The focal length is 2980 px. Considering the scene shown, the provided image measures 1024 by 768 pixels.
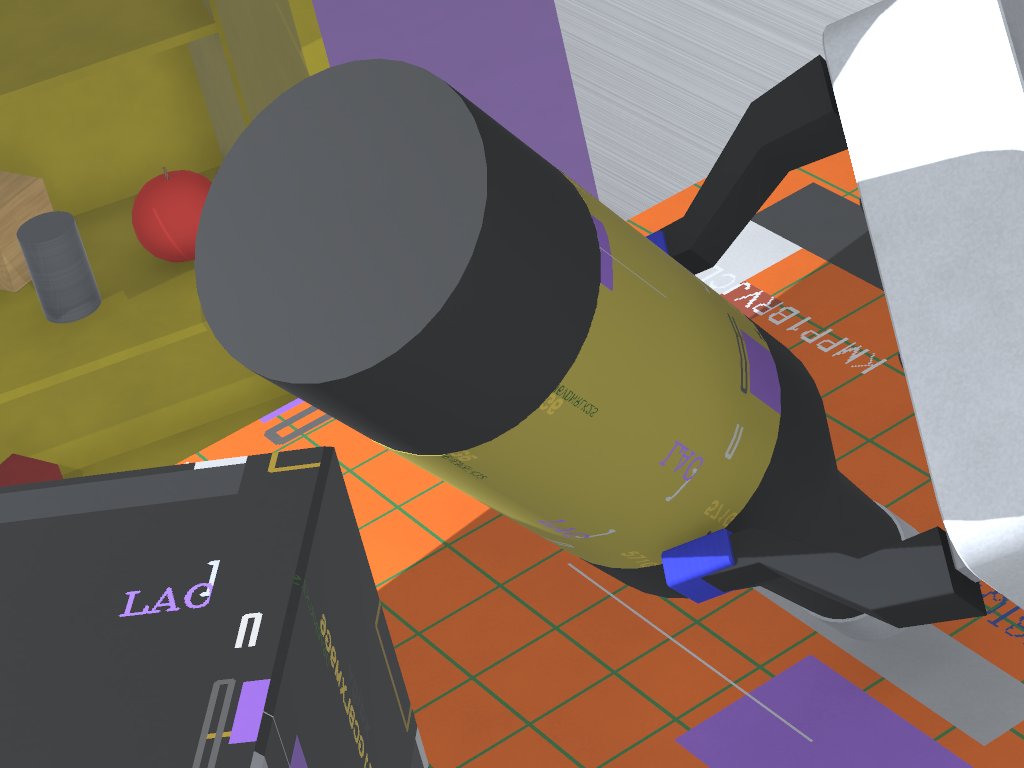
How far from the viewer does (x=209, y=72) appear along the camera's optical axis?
227.0 centimetres

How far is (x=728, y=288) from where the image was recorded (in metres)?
0.856

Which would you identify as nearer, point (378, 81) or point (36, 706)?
point (36, 706)

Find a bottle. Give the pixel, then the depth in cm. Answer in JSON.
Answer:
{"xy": [514, 334], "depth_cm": 51.1}

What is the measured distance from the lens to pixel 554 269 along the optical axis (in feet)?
1.693

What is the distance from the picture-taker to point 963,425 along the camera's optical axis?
54.1cm

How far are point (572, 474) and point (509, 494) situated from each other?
0.043ft

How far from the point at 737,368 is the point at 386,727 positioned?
25.8 centimetres

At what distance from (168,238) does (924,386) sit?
174.8cm

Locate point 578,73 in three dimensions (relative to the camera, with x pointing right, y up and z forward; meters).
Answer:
(0.043, 0.199, 1.911)

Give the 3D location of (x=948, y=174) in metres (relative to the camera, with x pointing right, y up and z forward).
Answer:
(0.082, 0.039, 0.560)

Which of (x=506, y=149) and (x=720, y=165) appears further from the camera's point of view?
(x=720, y=165)

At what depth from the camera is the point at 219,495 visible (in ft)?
1.035

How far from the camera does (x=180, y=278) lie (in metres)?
2.279

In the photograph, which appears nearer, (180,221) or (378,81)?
(378,81)

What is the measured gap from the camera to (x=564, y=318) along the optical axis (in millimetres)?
520

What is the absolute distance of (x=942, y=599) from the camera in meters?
0.553

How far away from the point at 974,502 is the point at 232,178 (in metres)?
0.145
